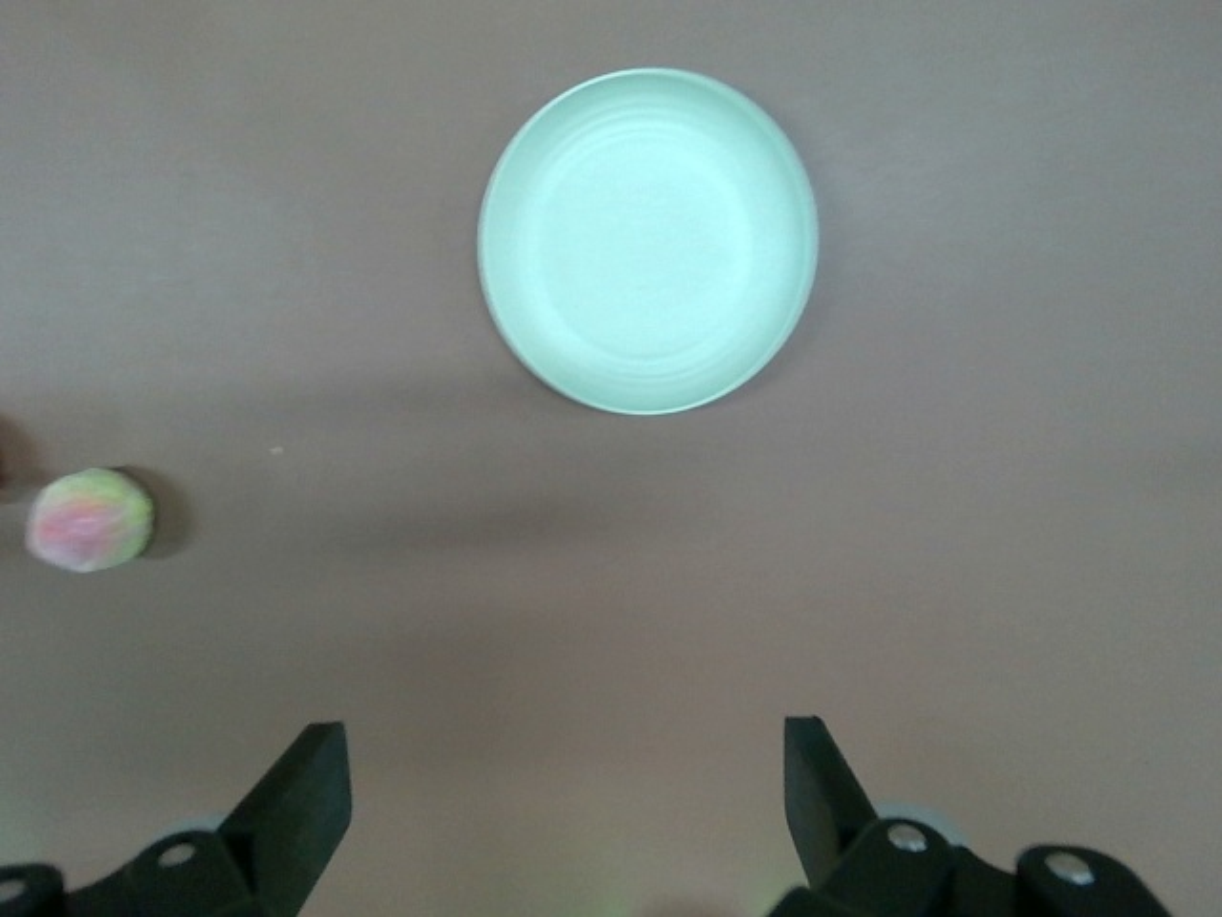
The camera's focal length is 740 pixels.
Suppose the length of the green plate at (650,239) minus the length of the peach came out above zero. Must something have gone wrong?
No.

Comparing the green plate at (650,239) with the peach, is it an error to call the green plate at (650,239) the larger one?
No.

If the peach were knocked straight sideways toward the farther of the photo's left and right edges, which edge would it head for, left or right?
Right.

